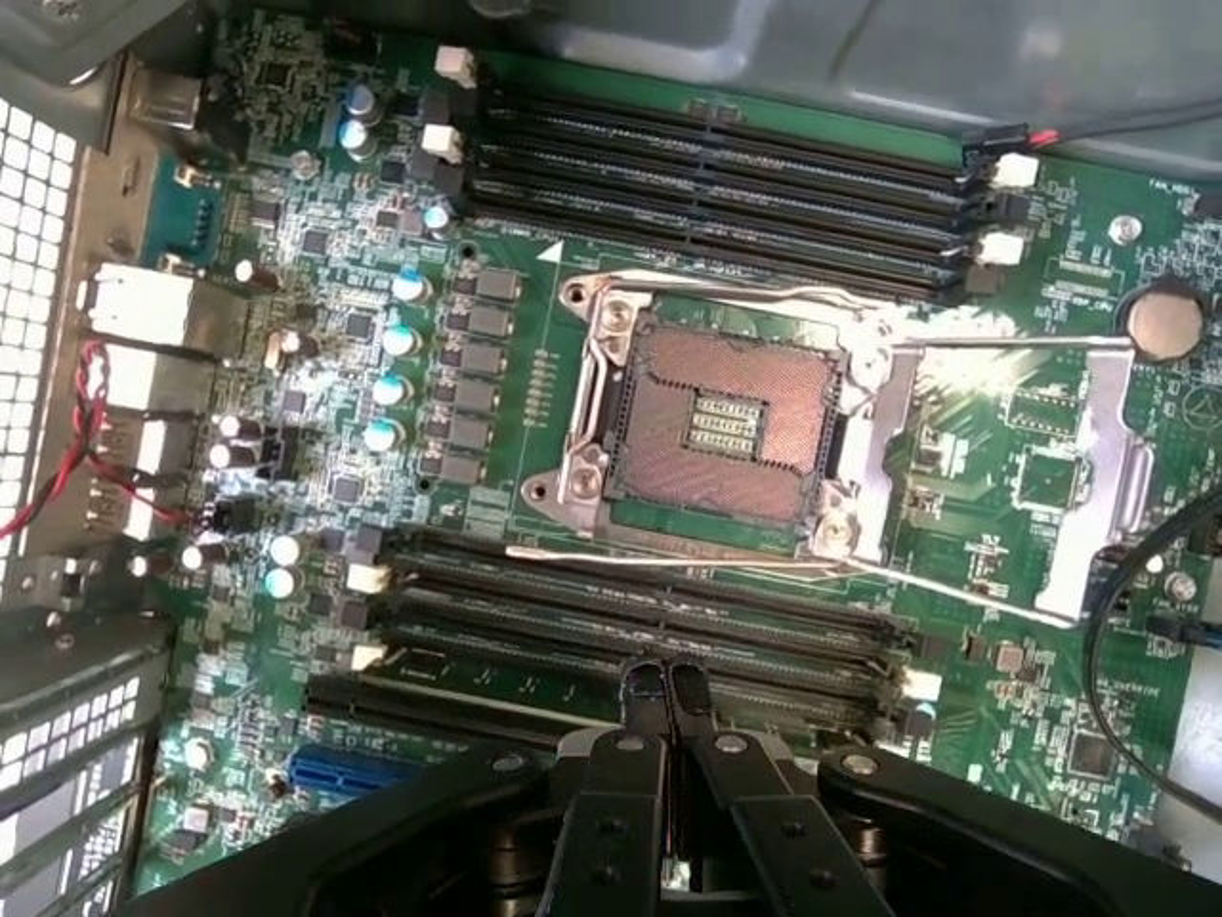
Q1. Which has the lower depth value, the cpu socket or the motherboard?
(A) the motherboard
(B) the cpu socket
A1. A

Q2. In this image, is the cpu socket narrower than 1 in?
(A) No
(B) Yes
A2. A

